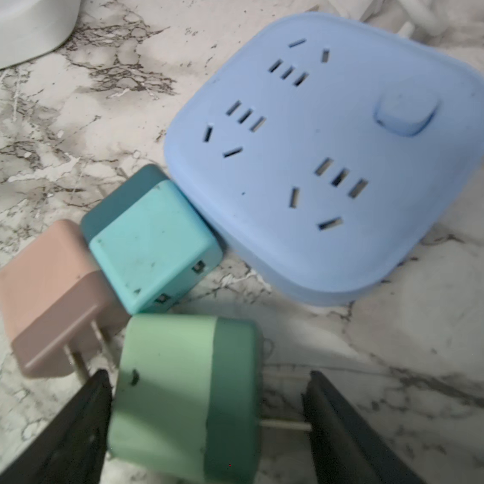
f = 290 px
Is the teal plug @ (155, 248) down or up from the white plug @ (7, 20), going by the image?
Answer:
Down.
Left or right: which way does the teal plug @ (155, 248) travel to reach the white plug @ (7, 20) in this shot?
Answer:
Left.
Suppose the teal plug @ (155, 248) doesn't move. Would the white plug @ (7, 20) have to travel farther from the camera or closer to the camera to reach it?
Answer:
Closer.
